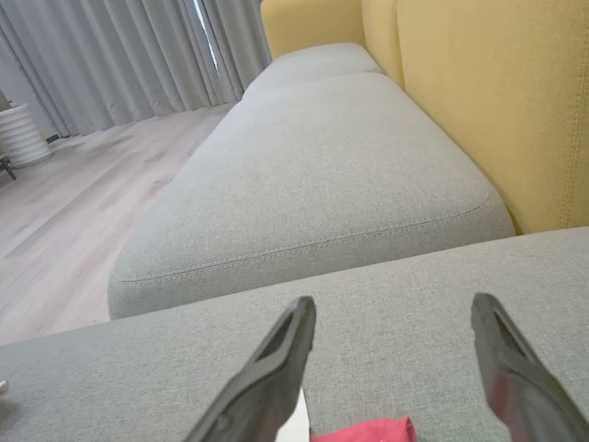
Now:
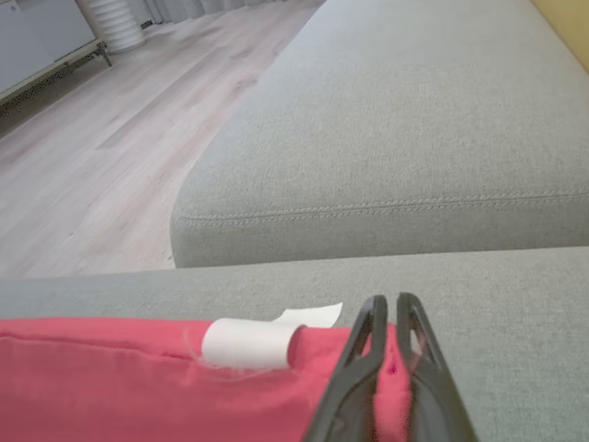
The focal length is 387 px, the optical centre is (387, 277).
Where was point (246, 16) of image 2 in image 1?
[157, 125]
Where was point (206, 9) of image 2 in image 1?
[115, 121]
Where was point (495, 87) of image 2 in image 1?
[381, 153]
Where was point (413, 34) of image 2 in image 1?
[313, 122]
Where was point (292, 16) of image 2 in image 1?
[203, 122]
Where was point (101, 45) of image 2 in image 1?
[4, 161]
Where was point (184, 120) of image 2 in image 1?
[100, 221]
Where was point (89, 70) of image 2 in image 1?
out of view
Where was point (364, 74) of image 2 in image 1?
[275, 154]
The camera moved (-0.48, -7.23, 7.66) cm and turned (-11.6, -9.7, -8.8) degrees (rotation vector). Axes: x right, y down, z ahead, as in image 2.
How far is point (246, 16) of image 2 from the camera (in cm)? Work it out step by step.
Same point in image 1: (157, 125)
Lens distortion: small
Without the rotation = (157, 125) rotated by (11.6, 9.7, 8.8) degrees = (250, 12)
Shift in x = 250 - 246 = 4 px, too small to triangulate
Depth: about 272.8 cm
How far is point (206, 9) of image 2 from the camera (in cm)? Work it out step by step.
Same point in image 1: (115, 121)
Lens distortion: small
Without the rotation = (115, 121) rotated by (11.6, 9.7, 8.8) degrees = (211, 4)
Shift in x = 211 - 206 = 5 px, too small to triangulate
Depth: about 299.5 cm
